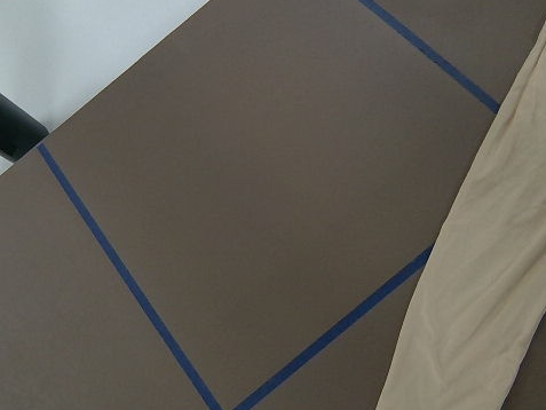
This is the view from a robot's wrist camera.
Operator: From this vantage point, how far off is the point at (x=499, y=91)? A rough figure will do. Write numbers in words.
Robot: Twenty-two inches
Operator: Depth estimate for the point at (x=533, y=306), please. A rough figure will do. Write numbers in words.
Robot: Nineteen inches
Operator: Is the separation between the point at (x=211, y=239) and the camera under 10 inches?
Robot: No
